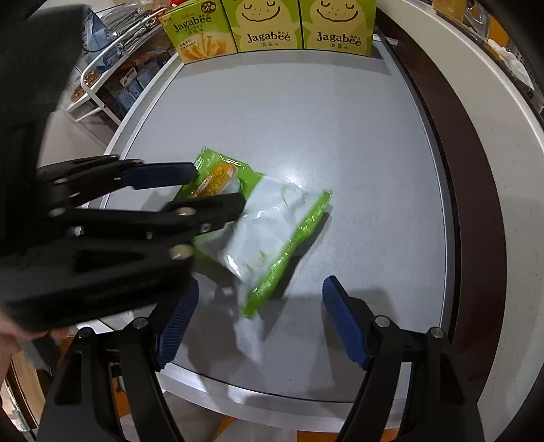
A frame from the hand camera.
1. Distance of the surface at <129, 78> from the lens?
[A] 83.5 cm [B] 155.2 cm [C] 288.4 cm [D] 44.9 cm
[D]
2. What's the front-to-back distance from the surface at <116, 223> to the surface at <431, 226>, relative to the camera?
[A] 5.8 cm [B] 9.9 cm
[A]
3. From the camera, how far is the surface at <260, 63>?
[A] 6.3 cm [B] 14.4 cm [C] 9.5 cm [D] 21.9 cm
[D]
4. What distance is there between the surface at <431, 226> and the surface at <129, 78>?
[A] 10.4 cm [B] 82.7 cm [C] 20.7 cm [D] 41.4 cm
[B]
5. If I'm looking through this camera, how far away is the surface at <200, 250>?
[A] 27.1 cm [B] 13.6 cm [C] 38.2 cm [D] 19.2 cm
[B]
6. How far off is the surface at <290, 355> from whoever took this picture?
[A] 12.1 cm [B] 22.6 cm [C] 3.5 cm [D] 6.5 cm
[A]
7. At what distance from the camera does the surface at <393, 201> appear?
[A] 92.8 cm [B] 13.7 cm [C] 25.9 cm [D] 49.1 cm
[B]
